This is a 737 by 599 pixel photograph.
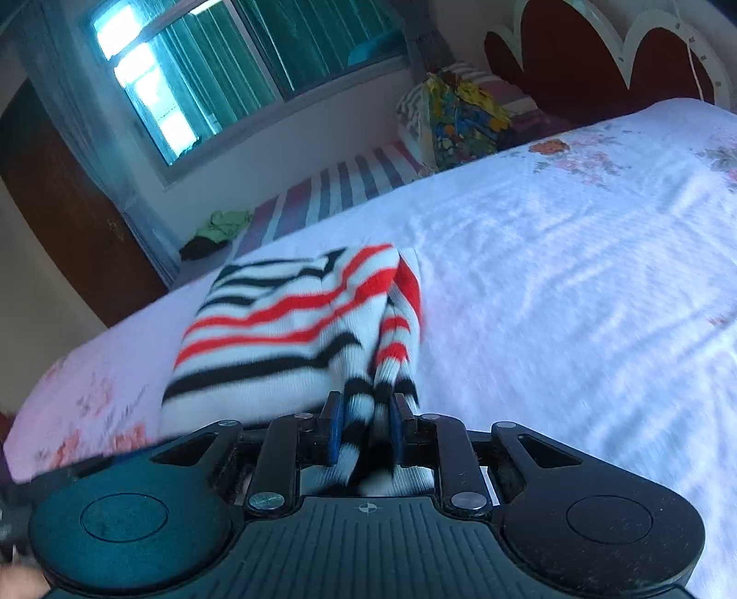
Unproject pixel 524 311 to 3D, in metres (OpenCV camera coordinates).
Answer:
(0.118, -0.006, 0.239)

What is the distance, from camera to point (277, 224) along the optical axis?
4.621ft

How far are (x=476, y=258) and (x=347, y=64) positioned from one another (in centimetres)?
186.2

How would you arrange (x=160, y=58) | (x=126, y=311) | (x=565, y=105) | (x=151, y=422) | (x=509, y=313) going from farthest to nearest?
(x=126, y=311) > (x=160, y=58) > (x=565, y=105) > (x=151, y=422) > (x=509, y=313)

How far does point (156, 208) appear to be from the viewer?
1738 mm

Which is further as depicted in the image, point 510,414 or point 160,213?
point 160,213

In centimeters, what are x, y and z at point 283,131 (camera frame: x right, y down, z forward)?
(-44.6, -100.7, 159.8)

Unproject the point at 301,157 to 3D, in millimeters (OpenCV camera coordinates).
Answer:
(-358, -882, 1694)

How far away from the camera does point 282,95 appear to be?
1.533 m

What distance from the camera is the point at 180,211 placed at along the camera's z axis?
1769mm

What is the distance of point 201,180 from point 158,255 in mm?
516

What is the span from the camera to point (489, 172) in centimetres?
41.8

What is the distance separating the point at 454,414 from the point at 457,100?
1.195m

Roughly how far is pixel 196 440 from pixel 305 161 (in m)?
1.886

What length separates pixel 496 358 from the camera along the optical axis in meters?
0.223

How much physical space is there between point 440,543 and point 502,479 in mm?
36

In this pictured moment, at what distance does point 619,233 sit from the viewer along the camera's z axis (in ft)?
0.800

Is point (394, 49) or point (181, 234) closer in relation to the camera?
point (394, 49)

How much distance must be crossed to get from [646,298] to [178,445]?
284mm

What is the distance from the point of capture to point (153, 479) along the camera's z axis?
5.5cm

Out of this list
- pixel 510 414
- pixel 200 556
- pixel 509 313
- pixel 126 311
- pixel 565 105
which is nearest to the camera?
pixel 200 556

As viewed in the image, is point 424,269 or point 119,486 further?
point 424,269

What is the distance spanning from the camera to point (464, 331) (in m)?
0.253
